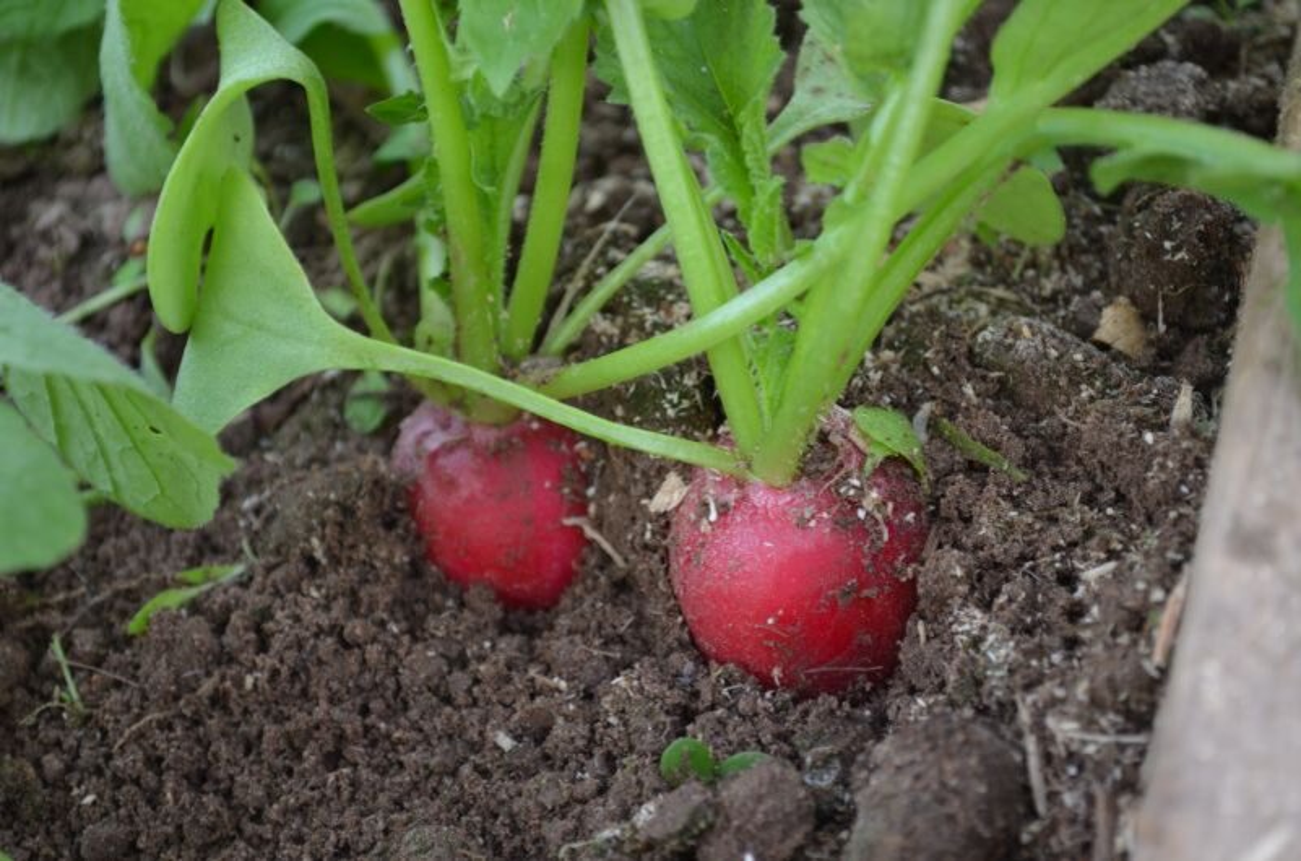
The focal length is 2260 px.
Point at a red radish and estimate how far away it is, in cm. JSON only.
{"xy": [799, 571], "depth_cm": 28.0}
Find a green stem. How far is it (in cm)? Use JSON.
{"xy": [778, 296], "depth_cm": 26.2}
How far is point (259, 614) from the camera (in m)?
0.308
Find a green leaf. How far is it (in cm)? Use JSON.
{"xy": [302, 341], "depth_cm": 28.0}
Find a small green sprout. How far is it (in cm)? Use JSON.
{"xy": [184, 592], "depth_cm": 31.2}
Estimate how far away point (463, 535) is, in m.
0.313
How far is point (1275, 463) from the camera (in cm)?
23.3
